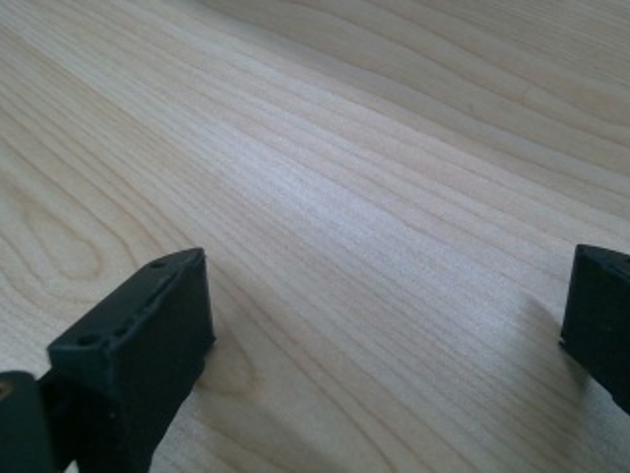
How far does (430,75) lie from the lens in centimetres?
13.8

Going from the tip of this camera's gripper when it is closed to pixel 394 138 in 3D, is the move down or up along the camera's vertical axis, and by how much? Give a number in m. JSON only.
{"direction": "up", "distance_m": 0.036}

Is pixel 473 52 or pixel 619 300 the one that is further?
pixel 473 52

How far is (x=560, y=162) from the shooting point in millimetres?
118

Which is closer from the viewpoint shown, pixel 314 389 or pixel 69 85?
pixel 314 389

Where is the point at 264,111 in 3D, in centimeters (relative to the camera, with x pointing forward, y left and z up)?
(13.5, 1.5, 3.9)

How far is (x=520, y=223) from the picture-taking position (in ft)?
0.360

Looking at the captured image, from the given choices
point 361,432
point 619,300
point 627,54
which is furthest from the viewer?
point 627,54

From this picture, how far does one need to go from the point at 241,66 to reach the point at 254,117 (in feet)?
0.079

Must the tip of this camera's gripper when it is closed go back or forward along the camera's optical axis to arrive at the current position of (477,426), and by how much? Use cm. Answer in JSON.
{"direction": "back", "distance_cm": 2.4}

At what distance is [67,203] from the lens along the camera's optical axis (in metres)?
0.122

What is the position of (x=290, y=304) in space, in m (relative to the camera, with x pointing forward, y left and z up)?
(0.104, 0.006, -0.016)

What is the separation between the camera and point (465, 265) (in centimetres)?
10.5

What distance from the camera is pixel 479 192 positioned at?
0.115 metres

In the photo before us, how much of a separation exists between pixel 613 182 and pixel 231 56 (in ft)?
0.414

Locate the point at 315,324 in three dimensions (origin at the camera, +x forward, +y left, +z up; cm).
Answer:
(10.1, 0.0, -2.1)

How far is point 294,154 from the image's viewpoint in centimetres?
12.6

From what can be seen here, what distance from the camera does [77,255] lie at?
0.114m

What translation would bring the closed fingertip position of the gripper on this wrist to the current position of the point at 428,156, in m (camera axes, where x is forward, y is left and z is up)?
(0.011, -0.014, 0.030)

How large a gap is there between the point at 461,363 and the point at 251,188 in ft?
0.233

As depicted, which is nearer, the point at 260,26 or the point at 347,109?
the point at 347,109

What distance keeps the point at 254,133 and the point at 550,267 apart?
0.297 feet

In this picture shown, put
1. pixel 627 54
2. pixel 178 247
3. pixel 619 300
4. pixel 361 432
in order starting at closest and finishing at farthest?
1. pixel 619 300
2. pixel 361 432
3. pixel 178 247
4. pixel 627 54

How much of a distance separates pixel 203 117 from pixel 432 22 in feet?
0.288

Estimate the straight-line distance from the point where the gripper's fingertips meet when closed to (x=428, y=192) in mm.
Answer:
23

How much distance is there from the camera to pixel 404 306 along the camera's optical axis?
0.333 ft
